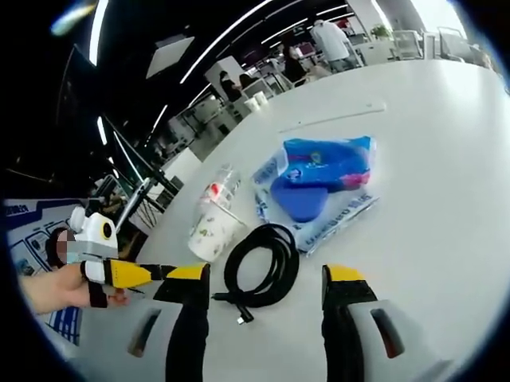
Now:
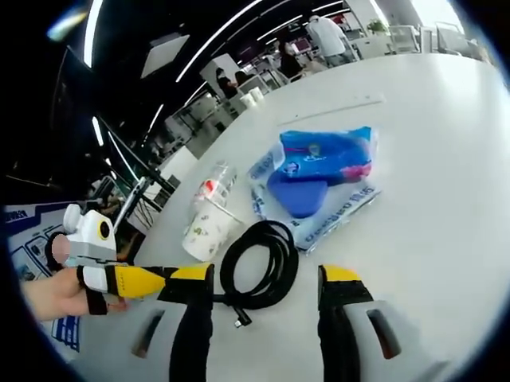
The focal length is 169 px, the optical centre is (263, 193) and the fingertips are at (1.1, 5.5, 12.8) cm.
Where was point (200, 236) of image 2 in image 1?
[206, 237]
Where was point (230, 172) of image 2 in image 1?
[235, 176]
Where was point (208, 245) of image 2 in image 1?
[213, 246]
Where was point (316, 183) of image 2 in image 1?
[317, 189]
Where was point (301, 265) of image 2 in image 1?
[301, 266]
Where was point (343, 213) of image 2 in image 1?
[341, 219]
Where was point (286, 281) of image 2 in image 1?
[287, 281]
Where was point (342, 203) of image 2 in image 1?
[341, 209]
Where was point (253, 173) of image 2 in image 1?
[257, 178]
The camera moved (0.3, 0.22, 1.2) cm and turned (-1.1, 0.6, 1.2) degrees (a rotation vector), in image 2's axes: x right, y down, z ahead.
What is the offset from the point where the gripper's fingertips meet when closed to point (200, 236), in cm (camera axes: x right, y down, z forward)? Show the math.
In image 1: (206, 237)
Lens distortion: small
Corrected for the turn = (206, 237) rotated by (1.1, -0.6, -1.2) degrees = (205, 235)
Disparity in x = 205 − 200 = 5 px, too small to triangulate
Depth ≈ 21.3 cm
Right of the camera ≈ -8.6 cm
Down from the camera ≈ 6.0 cm
From the fingertips = (right, down, depth) − fingertips = (-8.6, 6.0, 21.3) − (1.1, 5.5, 12.8) = (-9.7, 0.5, 8.5) cm
Between the fingers? no
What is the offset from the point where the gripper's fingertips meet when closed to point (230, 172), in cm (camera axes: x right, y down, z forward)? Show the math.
In image 1: (235, 176)
Lens distortion: small
Corrected for the turn = (235, 176) rotated by (1.1, -0.6, -1.2) degrees = (233, 173)
Disparity in x = 233 − 230 = 3 px, too small to triangulate
Depth ≈ 34.7 cm
Right of the camera ≈ -6.9 cm
Down from the camera ≈ -4.4 cm
From the fingertips = (right, down, depth) − fingertips = (-6.9, -4.4, 34.7) − (1.1, 5.5, 12.8) = (-8.0, -9.9, 21.9) cm
Between the fingers? no
